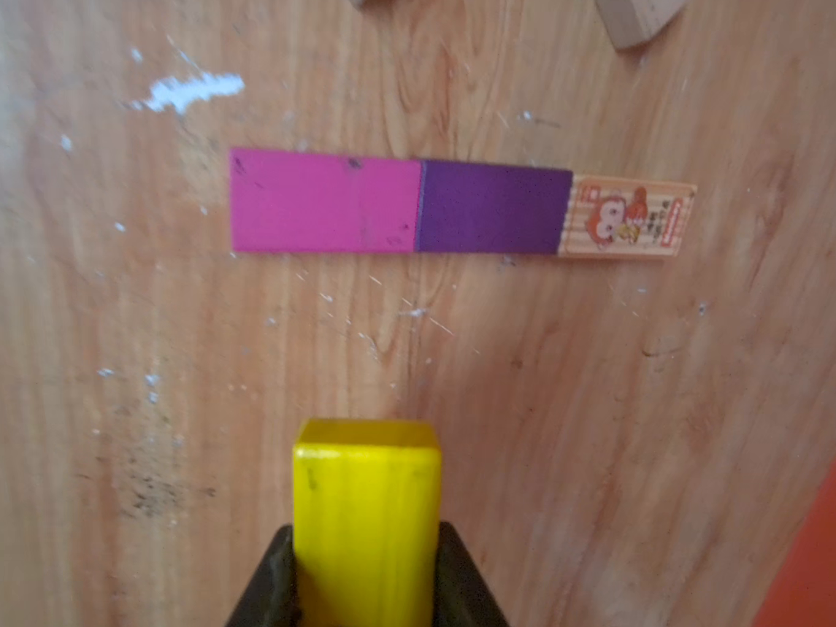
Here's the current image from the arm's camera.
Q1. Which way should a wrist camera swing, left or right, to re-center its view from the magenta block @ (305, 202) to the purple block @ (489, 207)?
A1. right

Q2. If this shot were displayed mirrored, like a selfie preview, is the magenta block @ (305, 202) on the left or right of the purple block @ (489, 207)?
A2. right

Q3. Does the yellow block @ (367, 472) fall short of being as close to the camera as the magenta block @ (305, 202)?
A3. no

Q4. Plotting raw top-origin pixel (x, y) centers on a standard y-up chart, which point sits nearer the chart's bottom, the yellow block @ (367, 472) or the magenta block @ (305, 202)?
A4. the magenta block

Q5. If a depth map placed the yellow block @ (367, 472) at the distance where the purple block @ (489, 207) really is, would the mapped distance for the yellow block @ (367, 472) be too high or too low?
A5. too high

